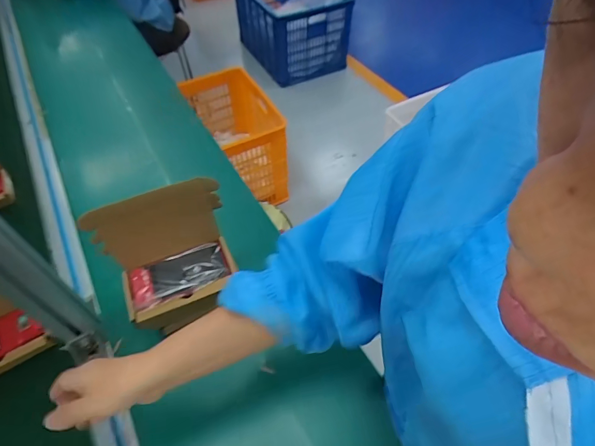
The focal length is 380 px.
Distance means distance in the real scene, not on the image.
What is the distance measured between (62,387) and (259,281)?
22.6 centimetres

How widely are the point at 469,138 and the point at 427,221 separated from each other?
0.053 m

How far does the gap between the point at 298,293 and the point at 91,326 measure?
0.328 meters

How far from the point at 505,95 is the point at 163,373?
0.345 meters

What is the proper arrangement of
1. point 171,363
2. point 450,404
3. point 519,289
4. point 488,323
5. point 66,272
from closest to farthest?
point 519,289 → point 488,323 → point 450,404 → point 171,363 → point 66,272

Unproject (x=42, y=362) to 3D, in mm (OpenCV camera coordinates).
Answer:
(-394, 216, 592)

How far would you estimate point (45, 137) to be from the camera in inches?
33.04

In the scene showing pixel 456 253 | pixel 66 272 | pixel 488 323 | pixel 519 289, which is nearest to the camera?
pixel 519 289

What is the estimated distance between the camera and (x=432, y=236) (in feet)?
0.758

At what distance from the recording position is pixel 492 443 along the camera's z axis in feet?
0.700

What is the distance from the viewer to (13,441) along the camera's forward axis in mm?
562

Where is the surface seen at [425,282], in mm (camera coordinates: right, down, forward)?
(82, 38, 247)

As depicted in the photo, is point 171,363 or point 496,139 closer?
point 496,139

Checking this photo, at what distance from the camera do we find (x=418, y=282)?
0.252 metres

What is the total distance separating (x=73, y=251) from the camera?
64.8 cm

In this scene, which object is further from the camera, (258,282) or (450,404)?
(258,282)

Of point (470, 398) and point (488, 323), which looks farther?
point (470, 398)

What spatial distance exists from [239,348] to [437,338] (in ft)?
0.658

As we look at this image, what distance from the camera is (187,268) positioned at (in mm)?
501

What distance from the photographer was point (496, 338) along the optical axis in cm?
19.2

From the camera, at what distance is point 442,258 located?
0.229 m

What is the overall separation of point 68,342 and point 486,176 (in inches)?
21.36

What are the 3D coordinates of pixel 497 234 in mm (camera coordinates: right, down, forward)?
(101, 6, 193)
